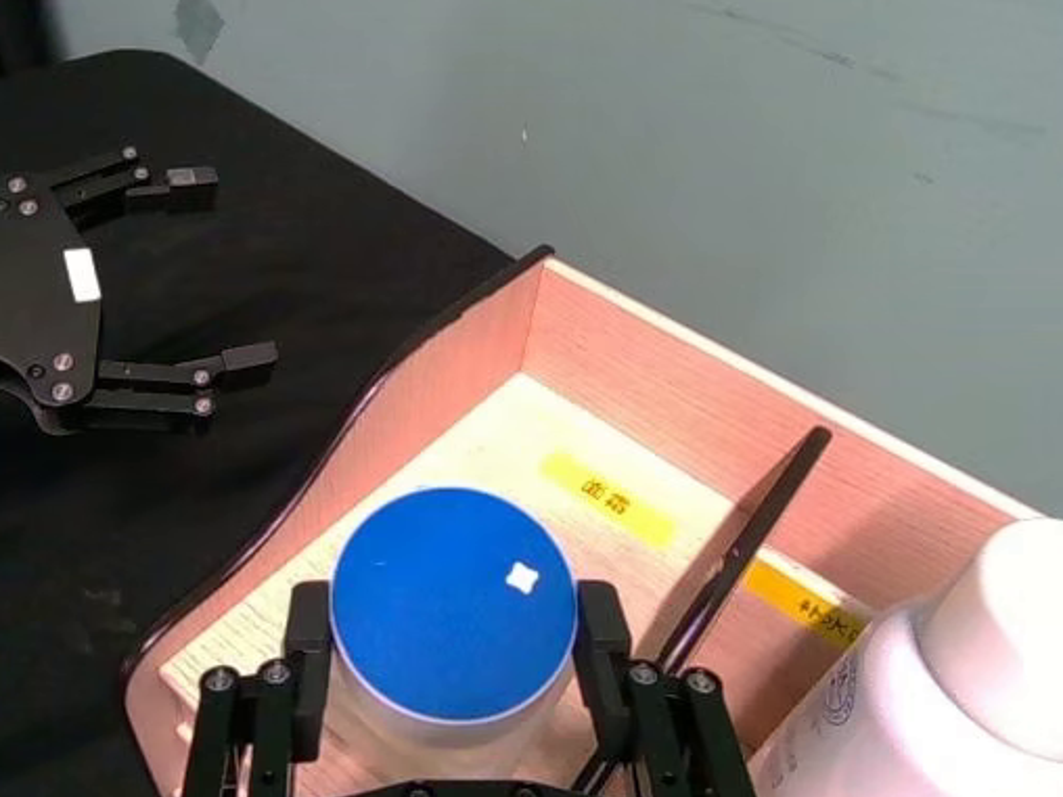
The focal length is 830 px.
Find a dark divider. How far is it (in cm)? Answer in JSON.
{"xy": [735, 551], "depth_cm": 21.2}
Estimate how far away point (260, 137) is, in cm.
62.9
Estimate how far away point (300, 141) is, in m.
0.629
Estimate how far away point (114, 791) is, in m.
0.277
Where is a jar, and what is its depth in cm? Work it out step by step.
Location: (450, 628)
Edges: (332, 632), (573, 636)
Span in the image = √((573 - 332)² + (636 - 632)²) = 241 px
Actual span ≈ 4.6 cm
Depth = focal length · actual span / span in the image = 830 · 4.6 / 241 = 15.8 cm
